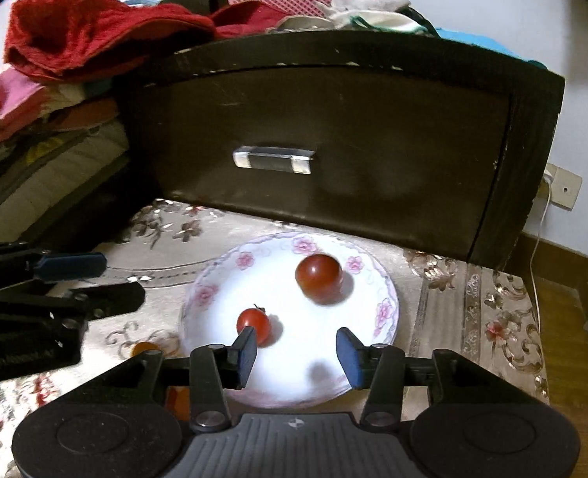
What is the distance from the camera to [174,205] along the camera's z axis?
415 mm

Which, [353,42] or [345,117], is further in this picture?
[345,117]

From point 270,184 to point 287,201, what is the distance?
2.9 centimetres

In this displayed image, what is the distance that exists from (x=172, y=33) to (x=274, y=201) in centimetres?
25.5

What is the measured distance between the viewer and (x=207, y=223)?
14.72 inches

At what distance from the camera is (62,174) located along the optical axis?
0.308 meters

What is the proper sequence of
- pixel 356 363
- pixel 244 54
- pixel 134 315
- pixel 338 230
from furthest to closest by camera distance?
1. pixel 338 230
2. pixel 134 315
3. pixel 244 54
4. pixel 356 363

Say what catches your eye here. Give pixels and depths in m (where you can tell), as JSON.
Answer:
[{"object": "white floral plate", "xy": [217, 277], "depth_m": 0.268}, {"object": "orange fruit", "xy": [145, 347]}, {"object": "small red cherry tomato", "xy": [252, 323]}, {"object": "large dark red fruit", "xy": [319, 275], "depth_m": 0.233}]

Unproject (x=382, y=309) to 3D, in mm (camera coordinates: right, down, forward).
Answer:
(71, 56, 219)

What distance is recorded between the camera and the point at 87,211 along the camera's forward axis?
36.1cm

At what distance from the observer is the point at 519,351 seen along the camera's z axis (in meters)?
0.186

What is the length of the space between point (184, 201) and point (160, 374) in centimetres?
38.7

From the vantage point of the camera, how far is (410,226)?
28.5 cm

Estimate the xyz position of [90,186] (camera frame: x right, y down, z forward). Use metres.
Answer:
(-0.315, -0.088, 0.364)

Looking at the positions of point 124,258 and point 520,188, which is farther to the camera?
point 124,258

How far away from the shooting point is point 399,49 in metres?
0.187

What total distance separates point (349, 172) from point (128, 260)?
0.291m

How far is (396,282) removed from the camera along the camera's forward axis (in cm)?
26.9
